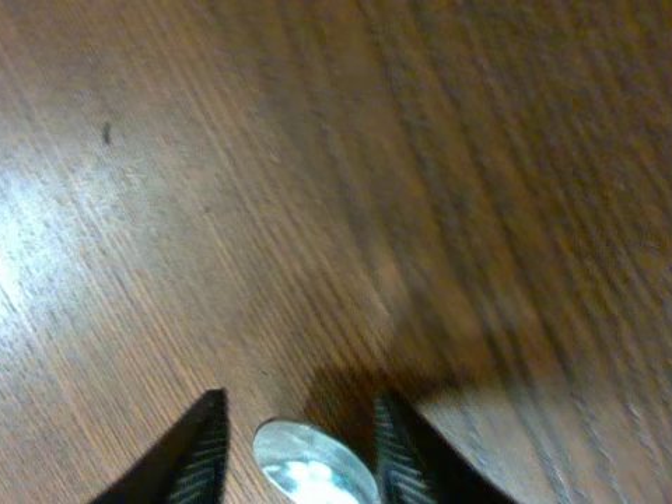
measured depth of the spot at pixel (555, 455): 94mm
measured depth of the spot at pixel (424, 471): 61mm
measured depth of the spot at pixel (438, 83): 89mm
